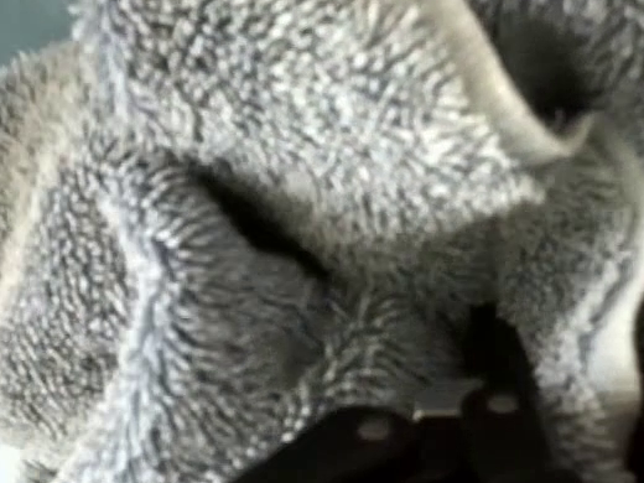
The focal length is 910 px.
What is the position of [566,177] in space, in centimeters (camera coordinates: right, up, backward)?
(3.4, 0.9, -12.3)

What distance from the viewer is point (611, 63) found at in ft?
0.391

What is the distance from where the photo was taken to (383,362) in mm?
135

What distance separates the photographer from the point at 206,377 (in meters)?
0.133

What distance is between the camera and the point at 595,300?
0.123 m

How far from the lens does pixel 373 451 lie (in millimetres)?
115

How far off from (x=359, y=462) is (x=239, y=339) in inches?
1.15

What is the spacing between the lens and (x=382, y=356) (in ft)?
0.445

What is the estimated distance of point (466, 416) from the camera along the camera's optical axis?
124 mm

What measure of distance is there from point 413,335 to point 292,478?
3.6 centimetres

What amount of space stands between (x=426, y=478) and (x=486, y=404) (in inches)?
0.58

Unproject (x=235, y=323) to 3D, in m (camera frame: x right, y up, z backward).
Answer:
(-0.012, -0.012, -0.132)

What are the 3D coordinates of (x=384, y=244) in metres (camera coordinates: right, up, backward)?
(0.009, 0.000, -0.132)

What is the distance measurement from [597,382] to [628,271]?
1.6 cm

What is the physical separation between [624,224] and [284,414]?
0.056 meters

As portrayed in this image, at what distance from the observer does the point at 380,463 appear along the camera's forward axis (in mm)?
113

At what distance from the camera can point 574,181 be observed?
12.3 centimetres
